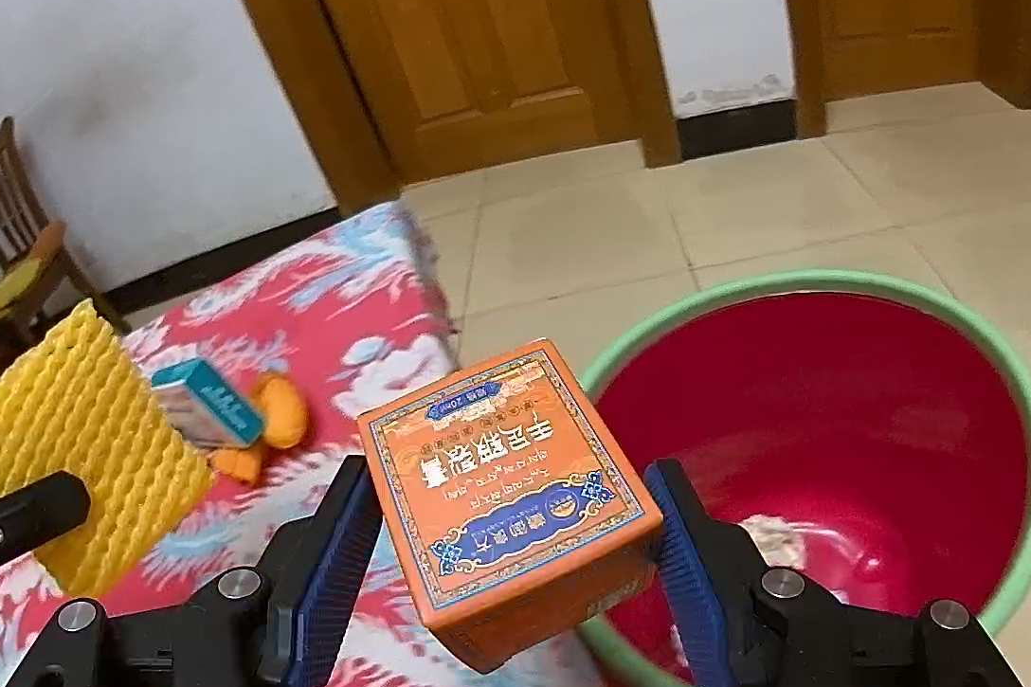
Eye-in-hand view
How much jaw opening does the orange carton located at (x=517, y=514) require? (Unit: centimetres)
4.3 cm

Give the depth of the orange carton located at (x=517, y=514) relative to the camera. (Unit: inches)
3.7 in

